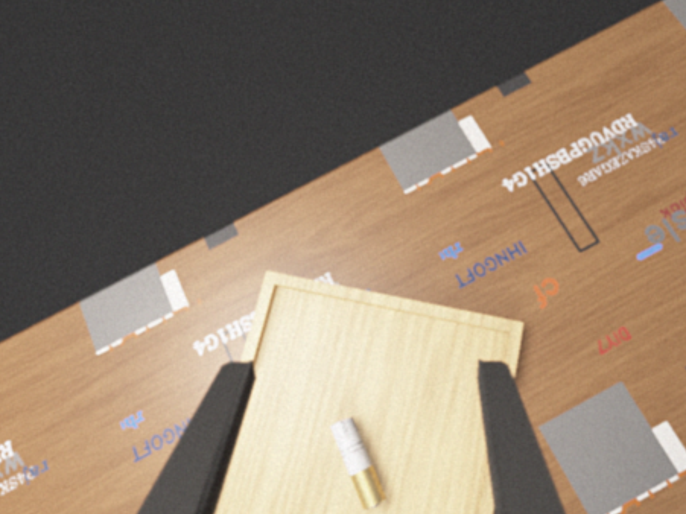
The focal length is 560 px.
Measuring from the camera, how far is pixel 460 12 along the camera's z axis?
141.5 centimetres

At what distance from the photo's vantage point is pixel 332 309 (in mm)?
363

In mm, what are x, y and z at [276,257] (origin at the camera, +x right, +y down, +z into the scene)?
(-44, 0, 383)

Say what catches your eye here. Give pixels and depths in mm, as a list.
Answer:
- tray (387, 396): 342 mm
- battery (358, 463): 322 mm

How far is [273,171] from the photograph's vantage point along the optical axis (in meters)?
1.394

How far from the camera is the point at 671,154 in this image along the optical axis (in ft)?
1.147

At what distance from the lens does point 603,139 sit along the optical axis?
0.361 meters

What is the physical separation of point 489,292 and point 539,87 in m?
0.152

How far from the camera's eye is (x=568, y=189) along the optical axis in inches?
14.05

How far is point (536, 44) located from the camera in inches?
53.21

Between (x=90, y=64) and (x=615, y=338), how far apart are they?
1614 millimetres

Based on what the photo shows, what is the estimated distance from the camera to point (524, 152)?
0.369 meters

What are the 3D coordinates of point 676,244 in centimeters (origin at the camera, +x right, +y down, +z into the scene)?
(21.1, -0.8, 33.4)
